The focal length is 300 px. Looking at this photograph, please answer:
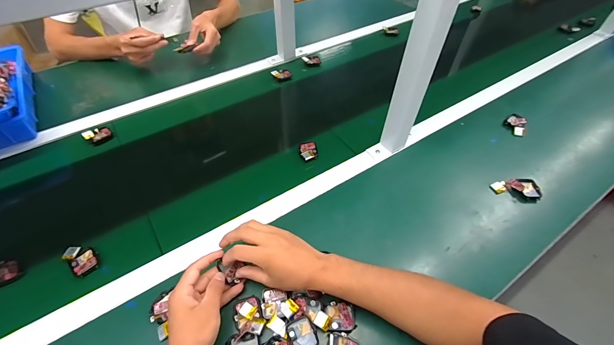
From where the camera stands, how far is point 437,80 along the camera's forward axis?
140.4cm

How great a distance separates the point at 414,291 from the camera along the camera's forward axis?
1.251 feet

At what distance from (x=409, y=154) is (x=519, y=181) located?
20.8 cm

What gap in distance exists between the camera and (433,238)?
1.713 ft

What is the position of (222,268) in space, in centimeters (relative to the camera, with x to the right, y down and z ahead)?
(-12.1, 13.8, 42.3)

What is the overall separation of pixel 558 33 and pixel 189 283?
1198 mm

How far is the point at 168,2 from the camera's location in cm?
93.4

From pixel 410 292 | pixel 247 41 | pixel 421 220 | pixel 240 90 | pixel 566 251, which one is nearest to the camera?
pixel 410 292

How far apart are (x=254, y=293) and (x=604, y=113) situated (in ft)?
3.108

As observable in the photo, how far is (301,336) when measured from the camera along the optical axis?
40.2 centimetres

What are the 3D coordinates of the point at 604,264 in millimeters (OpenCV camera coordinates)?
(1126, 350, 1120)

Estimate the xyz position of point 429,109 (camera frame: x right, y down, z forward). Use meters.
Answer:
(0.636, -0.329, 1.532)

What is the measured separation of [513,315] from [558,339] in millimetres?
43

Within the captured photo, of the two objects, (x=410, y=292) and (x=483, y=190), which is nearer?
(x=410, y=292)

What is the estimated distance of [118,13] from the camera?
0.884 metres

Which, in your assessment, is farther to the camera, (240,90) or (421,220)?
(240,90)

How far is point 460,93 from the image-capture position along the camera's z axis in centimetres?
136.2

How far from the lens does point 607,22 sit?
2.772 ft

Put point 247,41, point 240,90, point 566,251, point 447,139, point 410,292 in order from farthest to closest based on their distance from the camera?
1. point 566,251
2. point 247,41
3. point 240,90
4. point 447,139
5. point 410,292

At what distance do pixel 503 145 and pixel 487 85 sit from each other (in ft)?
2.618

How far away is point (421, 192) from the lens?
1.801 ft

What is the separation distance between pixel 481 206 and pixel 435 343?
27.2 centimetres
